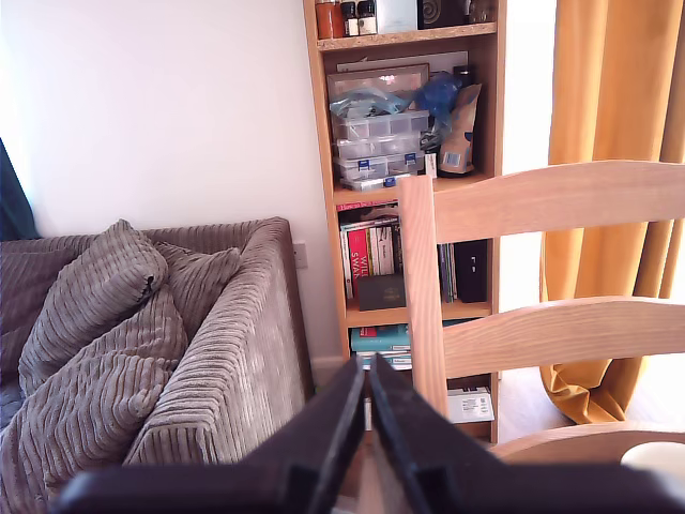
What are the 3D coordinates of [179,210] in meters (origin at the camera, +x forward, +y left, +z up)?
(1.429, 0.492, 0.131)

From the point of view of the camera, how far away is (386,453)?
9.8cm

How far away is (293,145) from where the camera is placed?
1.352 metres

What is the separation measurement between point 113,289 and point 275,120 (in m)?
0.602

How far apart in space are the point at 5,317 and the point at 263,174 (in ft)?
2.552

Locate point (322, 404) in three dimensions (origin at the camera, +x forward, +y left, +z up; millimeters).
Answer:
(100, 5, -31)

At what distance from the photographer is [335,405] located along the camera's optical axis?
0.100m

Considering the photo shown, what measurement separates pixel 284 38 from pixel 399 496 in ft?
4.344

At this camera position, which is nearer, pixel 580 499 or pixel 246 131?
pixel 580 499

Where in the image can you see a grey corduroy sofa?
(162,353)

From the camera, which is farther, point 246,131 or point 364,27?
point 246,131

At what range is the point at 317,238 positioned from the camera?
1.451 meters

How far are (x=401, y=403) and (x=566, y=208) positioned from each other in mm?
340

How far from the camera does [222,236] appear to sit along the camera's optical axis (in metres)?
1.386

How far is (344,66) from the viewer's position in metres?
1.153

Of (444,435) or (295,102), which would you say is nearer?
(444,435)

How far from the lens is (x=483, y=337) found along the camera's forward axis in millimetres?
461

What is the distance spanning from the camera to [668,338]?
1.614 ft
